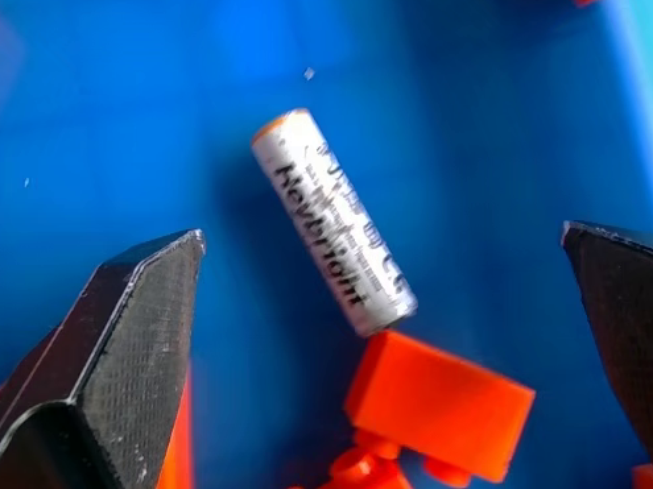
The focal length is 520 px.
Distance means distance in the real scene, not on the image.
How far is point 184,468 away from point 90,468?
0.150ft

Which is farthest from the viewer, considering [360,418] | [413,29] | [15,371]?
[413,29]

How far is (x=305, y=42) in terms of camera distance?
0.390ft

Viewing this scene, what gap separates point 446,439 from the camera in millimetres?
98

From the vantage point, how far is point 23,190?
0.110 meters

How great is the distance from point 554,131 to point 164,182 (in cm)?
8.6

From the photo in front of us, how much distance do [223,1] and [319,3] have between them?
0.074ft

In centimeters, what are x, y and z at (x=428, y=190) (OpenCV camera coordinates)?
(2.3, -1.2, 11.6)

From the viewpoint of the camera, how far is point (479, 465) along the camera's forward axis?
96 mm

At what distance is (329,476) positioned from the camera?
10.8cm

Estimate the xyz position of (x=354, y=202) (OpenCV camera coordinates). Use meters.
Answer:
(0.006, -0.009, 0.107)

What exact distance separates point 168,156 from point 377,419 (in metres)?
0.070

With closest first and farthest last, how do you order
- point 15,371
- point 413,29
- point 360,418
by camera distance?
point 15,371, point 360,418, point 413,29

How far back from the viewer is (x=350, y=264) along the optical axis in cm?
10.4

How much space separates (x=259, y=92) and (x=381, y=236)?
4.3cm

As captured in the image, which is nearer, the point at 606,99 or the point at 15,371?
the point at 15,371

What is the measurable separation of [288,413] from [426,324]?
3.5 centimetres

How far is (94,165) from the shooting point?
0.112m

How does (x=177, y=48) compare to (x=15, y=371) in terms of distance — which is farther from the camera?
(x=177, y=48)

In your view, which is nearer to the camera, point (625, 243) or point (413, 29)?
point (625, 243)

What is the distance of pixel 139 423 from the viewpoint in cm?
6.9

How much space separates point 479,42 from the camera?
0.388ft

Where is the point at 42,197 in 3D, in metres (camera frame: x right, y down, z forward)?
(-0.061, -0.010, 0.110)
